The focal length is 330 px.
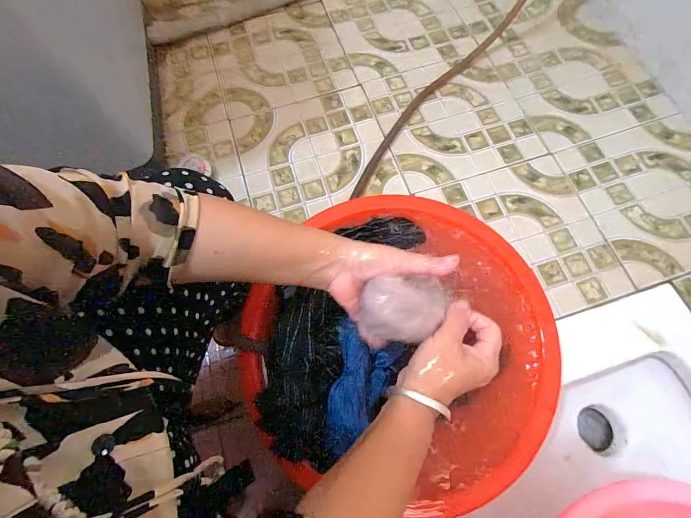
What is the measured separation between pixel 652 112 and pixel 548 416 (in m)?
0.683

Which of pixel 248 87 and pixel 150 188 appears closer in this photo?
pixel 150 188

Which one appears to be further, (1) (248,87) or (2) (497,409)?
(1) (248,87)

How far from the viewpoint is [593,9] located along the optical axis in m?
0.805

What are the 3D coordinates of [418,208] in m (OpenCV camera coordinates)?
(0.112, -0.078, 0.509)

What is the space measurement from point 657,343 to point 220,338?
696mm

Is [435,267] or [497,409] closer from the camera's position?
[435,267]

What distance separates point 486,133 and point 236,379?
0.658 meters

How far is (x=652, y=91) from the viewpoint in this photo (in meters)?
0.691

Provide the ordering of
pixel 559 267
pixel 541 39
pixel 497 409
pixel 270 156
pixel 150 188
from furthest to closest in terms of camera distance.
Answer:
1. pixel 541 39
2. pixel 270 156
3. pixel 559 267
4. pixel 497 409
5. pixel 150 188

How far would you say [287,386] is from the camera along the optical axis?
16.49 inches

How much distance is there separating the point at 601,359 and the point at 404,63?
2.335 feet

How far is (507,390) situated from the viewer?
434 millimetres

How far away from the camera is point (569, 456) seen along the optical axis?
23.68 inches

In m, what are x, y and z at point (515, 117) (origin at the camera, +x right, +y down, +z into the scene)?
(0.358, -0.298, 0.698)

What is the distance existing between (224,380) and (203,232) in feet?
0.719

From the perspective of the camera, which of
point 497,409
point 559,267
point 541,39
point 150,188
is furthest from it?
point 541,39

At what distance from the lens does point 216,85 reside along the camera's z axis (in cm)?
78.5

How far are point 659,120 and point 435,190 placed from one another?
0.489 metres

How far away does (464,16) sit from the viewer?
803mm

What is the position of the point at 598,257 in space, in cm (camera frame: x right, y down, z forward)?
(45.7, -0.3, 59.8)

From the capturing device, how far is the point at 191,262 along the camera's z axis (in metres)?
0.293

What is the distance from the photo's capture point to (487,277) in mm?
487
